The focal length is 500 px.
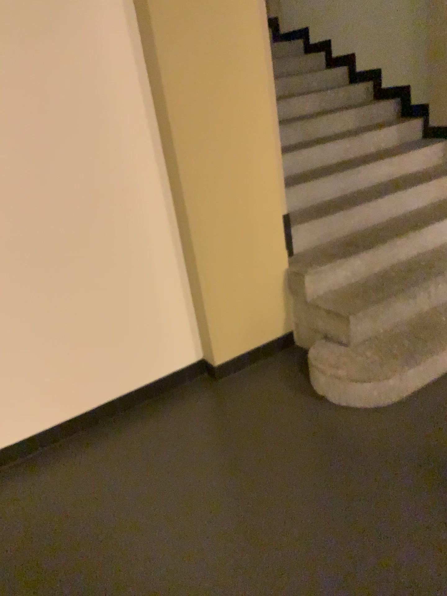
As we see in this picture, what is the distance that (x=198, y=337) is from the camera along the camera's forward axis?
2.65 meters

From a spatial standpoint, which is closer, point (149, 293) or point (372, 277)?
point (149, 293)

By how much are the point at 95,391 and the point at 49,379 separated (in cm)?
24

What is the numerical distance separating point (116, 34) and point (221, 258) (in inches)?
42.4

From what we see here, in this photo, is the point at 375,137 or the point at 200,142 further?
the point at 375,137

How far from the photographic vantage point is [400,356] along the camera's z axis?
232cm

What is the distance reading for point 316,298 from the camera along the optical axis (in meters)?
2.61

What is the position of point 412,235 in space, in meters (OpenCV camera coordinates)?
(1.14, -0.34, 3.01)

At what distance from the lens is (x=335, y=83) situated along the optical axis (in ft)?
14.6

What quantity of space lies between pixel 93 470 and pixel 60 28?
180 centimetres

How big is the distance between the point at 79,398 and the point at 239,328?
0.88 m

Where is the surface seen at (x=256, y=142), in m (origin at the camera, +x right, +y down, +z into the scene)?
(0.16, -0.72, 2.42)

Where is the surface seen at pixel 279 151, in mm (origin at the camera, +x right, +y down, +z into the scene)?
(405, -997, 3561)

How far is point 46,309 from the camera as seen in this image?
7.19ft

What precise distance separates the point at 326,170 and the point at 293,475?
7.40ft

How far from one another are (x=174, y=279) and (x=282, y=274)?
1.93ft

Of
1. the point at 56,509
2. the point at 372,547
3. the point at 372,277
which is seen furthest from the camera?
the point at 372,277

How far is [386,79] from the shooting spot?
4.26 meters

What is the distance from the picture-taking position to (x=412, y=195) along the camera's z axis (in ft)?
11.0

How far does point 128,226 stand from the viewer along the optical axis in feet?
7.58

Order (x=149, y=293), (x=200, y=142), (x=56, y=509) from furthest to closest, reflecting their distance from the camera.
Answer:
(x=149, y=293) → (x=200, y=142) → (x=56, y=509)

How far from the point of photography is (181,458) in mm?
2121

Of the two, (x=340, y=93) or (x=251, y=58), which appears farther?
(x=340, y=93)
